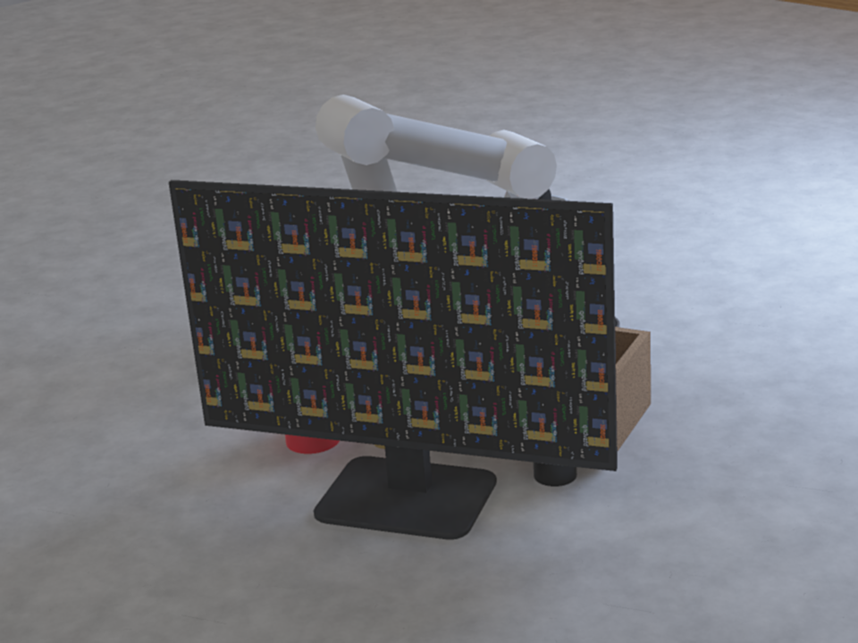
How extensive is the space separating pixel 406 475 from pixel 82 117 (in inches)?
83.70

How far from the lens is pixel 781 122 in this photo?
3394 millimetres

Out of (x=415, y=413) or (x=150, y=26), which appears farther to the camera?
(x=150, y=26)

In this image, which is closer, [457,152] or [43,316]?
[457,152]

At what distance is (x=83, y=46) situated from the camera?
4514 mm

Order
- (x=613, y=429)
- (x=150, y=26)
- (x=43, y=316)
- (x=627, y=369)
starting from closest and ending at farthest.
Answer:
(x=613, y=429) → (x=627, y=369) → (x=43, y=316) → (x=150, y=26)

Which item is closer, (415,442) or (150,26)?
(415,442)

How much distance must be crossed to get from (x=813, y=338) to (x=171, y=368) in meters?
1.044

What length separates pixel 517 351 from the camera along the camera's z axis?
6.132ft

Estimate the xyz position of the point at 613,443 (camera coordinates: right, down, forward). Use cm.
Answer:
(23.3, 15.4, 188.0)

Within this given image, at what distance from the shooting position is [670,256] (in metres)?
2.730

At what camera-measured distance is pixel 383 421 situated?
198.0 cm

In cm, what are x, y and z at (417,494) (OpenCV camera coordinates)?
(-1.5, 23.4, 201.8)

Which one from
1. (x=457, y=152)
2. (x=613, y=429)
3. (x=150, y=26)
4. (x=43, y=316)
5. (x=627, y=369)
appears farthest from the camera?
(x=150, y=26)

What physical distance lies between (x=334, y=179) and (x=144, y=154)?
0.539 meters

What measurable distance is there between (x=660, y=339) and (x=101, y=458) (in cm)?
90.5

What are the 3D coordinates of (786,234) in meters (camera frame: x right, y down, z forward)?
(0.670, -0.163, 2.789)

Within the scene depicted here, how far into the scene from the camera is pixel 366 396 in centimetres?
197.3

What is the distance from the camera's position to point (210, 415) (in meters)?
2.072

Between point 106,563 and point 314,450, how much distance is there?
0.360m

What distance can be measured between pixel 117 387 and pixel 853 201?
1471 mm

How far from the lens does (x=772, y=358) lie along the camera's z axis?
7.654 feet

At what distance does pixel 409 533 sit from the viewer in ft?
6.376
